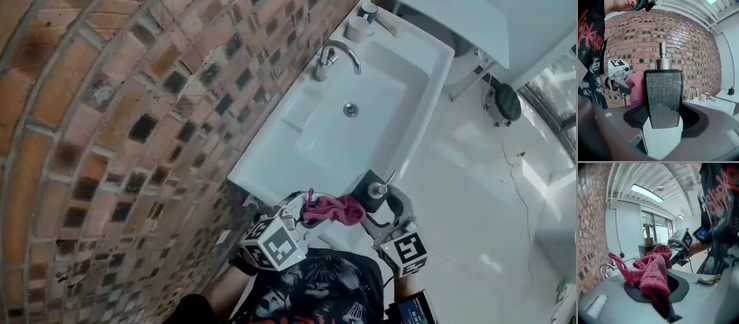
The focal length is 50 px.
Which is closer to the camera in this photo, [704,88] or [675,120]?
[675,120]

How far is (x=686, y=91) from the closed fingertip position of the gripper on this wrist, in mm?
535

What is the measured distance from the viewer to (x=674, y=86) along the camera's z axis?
6.9 centimetres

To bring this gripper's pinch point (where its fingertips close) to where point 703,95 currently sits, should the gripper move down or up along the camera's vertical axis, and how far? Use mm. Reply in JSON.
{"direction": "down", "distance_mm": 171}

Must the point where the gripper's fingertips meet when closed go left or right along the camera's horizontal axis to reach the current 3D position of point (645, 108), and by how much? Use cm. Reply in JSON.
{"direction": "left", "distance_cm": 3.3}

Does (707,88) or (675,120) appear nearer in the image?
(675,120)

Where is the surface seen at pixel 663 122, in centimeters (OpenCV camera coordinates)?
(0.6, 8.2, 7.7)

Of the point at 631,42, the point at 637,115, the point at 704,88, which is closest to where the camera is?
the point at 637,115

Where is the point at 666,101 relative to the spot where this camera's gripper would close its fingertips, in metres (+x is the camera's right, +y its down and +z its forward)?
(0.003, -0.015, -0.036)

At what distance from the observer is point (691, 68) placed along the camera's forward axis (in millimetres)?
490

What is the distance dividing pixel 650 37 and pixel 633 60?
0.31m

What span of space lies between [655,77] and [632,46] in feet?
1.85

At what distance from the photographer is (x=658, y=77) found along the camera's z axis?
69 mm

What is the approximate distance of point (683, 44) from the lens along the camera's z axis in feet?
1.48

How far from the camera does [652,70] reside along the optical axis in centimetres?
7.0

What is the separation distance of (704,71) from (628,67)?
2.932 ft

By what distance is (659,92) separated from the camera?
7.1cm

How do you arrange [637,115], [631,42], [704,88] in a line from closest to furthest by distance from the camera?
[637,115], [631,42], [704,88]

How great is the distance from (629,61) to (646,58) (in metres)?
0.18

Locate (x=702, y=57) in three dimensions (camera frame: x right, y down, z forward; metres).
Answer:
(0.649, -0.348, 0.491)

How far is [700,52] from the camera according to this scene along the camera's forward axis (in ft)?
1.58

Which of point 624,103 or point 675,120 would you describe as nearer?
point 675,120

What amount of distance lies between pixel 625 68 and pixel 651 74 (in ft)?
0.53

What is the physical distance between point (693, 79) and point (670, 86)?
60.9 cm

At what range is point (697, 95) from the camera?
312 millimetres

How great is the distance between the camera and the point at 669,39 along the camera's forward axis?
0.43m

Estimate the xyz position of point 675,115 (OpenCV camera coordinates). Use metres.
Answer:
(0.031, 0.068, 0.075)
